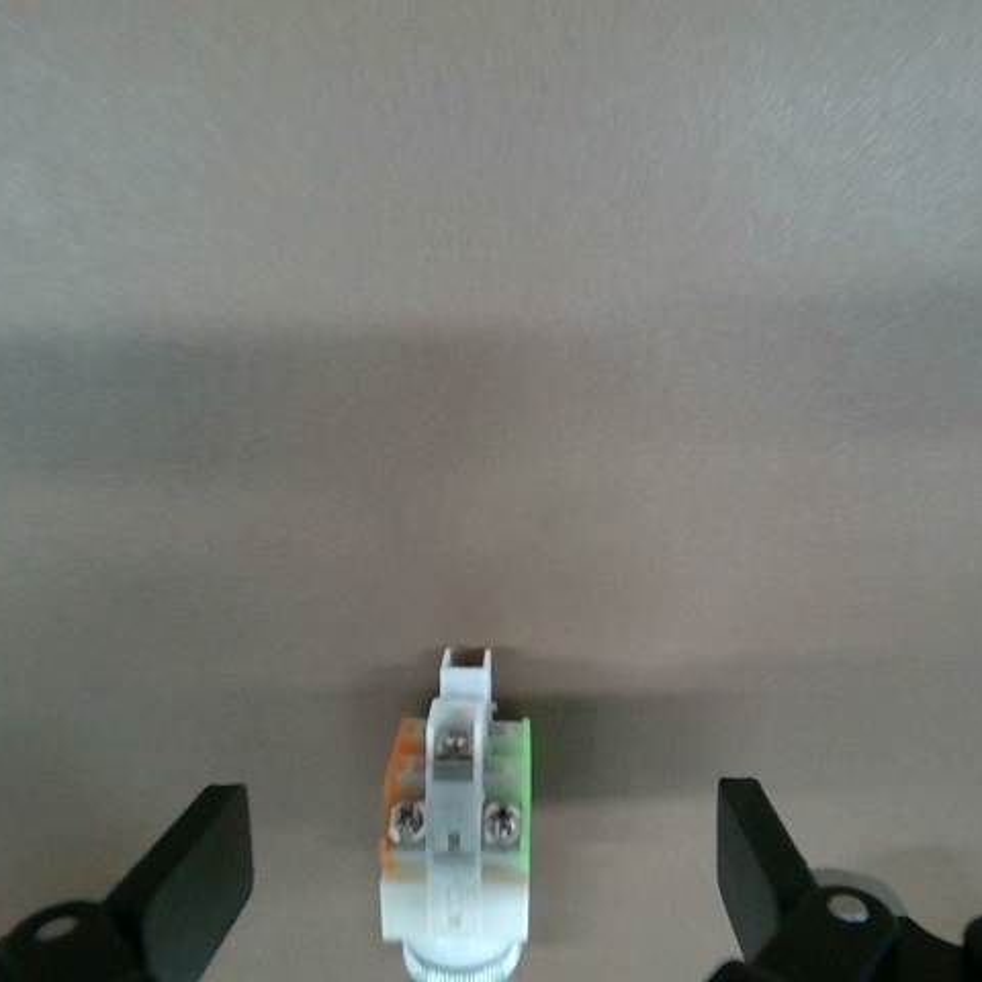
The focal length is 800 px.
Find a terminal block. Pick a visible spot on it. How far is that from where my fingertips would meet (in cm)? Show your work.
Where the fingertips would meet: pixel (488, 799), depth ~ 16.4 cm
Terminal block: pixel (457, 817), depth ~ 15.5 cm
Ahead = object depth - fingertip depth = 15.5 - 16.4 = -0.9 cm
Right of the fingertips ~ -0.6 cm
Down from the fingertips ~ 0.0 cm
Distance = sqrt(ahead**2 + right**2 + down**2) = sqrt((-0.9)**2 + (-0.6)**2 + 0.0**2) = 1.1 cm
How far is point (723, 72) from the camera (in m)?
0.15
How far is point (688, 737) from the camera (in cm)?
18.8
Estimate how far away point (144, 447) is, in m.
0.17
